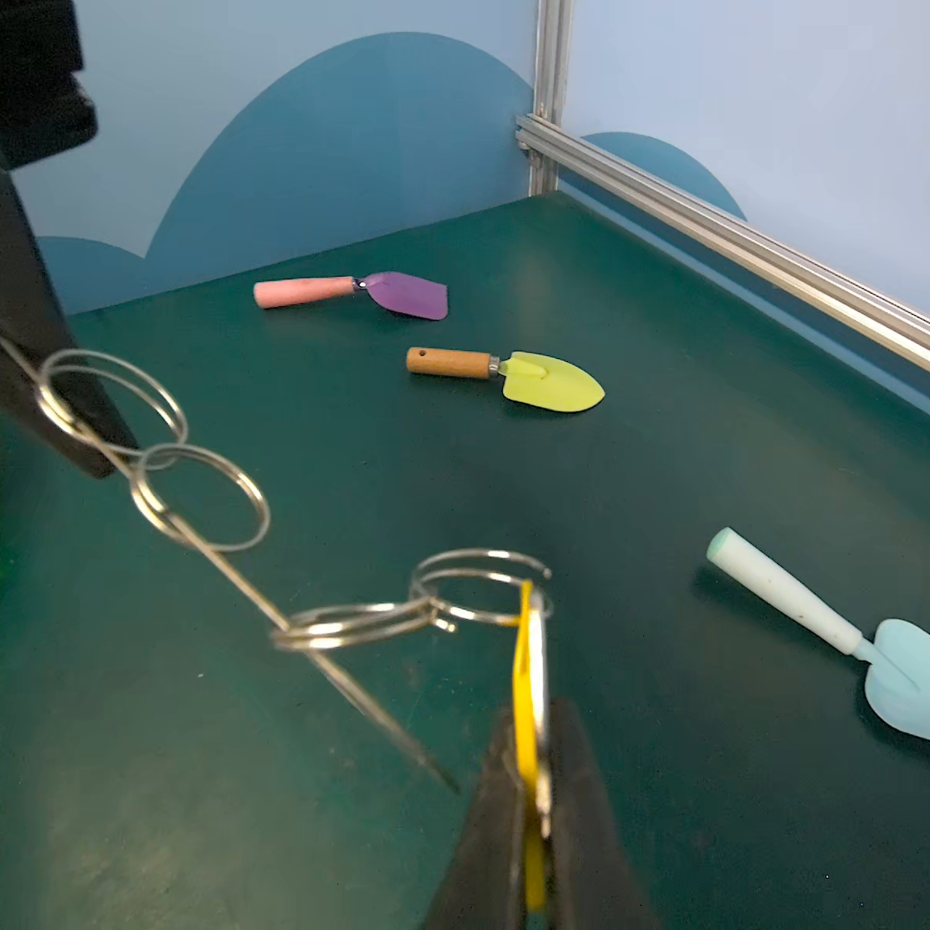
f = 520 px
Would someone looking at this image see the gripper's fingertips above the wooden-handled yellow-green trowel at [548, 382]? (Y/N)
N.
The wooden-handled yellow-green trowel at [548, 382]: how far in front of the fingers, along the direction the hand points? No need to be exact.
Approx. 0.39 m.
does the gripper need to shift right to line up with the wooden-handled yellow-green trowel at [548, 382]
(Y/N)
Y.
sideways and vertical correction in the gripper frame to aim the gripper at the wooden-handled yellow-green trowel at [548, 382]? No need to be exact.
0.02 m right; 0.10 m down.
